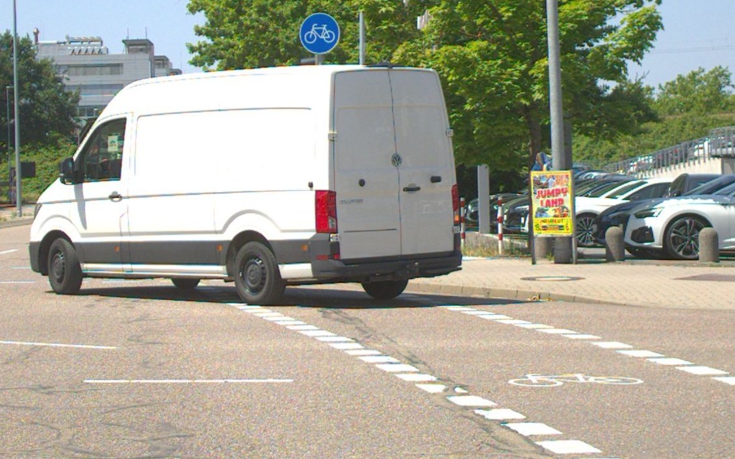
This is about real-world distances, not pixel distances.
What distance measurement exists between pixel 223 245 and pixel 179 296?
1767 millimetres

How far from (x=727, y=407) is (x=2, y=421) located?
4.31 m

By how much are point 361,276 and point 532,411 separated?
9474 mm

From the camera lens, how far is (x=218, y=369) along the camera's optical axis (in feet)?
52.1

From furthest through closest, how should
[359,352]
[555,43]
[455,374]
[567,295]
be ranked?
1. [555,43]
2. [567,295]
3. [359,352]
4. [455,374]

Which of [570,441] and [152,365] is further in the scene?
[152,365]

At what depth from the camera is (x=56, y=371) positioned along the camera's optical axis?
1579cm

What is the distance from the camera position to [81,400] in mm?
13947

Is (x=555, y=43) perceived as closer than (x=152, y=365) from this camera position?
No

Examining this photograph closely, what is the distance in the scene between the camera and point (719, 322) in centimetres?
2040

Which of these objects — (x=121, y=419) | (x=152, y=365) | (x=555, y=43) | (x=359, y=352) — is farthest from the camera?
(x=555, y=43)

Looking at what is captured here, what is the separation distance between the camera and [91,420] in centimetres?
1276

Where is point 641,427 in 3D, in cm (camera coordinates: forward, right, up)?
(1244, 152, -109)

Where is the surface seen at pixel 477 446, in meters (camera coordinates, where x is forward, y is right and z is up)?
(11.67, 0.58, -1.13)

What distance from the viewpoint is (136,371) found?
1575 centimetres

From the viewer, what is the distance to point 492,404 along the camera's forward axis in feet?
44.6

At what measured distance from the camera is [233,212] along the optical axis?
23.9 meters

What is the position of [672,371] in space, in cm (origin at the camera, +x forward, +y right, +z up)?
(1561, 213, -98)

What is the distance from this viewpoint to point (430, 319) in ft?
68.8

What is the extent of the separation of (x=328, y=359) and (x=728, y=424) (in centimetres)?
463

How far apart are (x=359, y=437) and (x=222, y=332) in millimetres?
7668

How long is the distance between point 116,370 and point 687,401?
432cm

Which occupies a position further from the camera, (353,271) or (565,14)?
(565,14)
